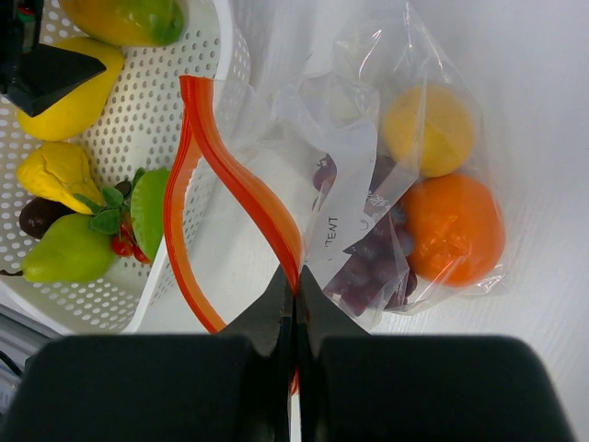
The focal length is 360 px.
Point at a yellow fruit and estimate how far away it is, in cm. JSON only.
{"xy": [78, 110], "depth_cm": 35.1}
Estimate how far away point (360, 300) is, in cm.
27.8
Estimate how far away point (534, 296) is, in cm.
29.2
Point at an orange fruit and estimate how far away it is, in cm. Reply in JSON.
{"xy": [455, 218], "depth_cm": 25.2}
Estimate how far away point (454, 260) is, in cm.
25.5
